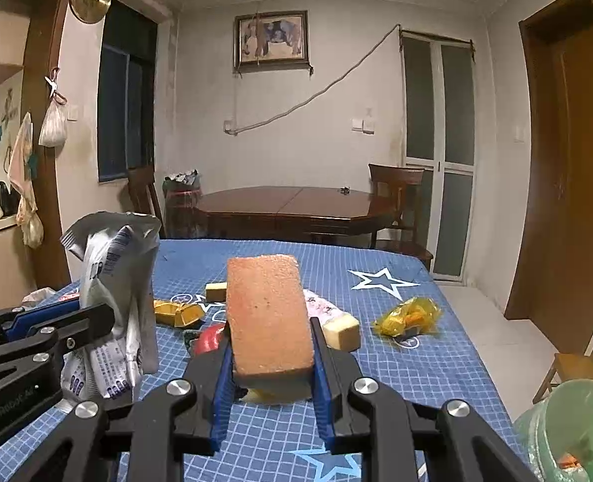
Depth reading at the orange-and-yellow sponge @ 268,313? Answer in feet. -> 0.3
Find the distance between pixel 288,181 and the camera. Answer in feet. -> 7.6
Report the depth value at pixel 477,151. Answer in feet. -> 6.7
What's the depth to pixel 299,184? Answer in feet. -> 7.6
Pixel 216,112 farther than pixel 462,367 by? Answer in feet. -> 6.3
